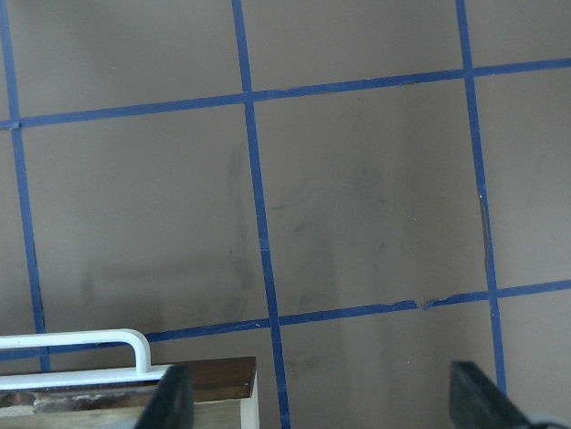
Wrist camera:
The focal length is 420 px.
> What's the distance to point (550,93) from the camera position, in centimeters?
45.8
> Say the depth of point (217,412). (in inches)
13.3
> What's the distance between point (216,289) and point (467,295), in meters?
0.272
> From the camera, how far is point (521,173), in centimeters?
45.9
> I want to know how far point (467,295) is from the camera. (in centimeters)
46.0
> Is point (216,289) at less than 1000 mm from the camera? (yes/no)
yes
